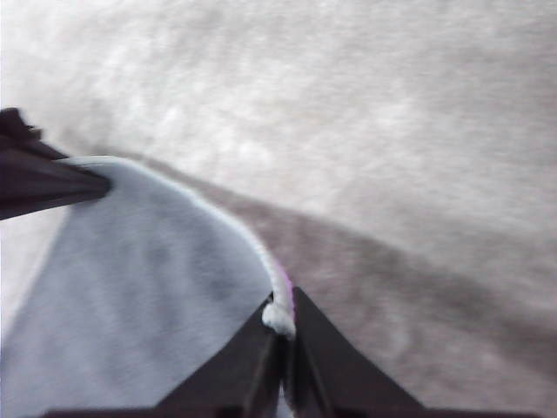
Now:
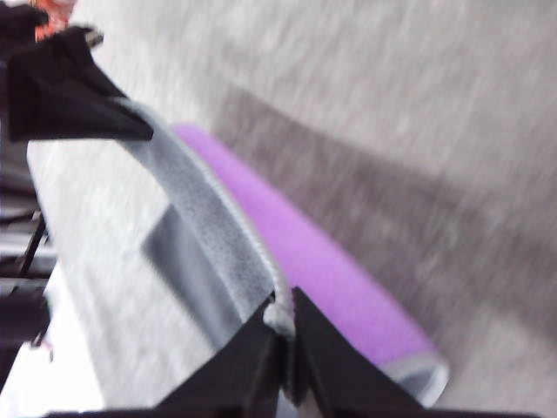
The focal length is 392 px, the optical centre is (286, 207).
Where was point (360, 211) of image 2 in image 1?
hidden
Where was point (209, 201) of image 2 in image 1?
moved
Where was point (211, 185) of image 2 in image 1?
moved
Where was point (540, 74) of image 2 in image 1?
[337, 245]
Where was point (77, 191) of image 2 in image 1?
out of view
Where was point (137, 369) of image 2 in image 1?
out of view
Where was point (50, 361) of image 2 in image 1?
out of view
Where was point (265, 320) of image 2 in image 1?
on the gripper
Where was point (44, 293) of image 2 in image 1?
out of view
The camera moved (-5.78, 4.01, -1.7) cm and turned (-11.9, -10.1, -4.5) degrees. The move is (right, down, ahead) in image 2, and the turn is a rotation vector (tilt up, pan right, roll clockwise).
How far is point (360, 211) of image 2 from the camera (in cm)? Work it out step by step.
Match in image 1: hidden, so can't triangulate
Depth by eye ≈ 20.7 cm
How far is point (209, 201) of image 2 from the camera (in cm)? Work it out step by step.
Match in image 1: it moved, so can't triangulate
Depth by eye ≈ 17.7 cm
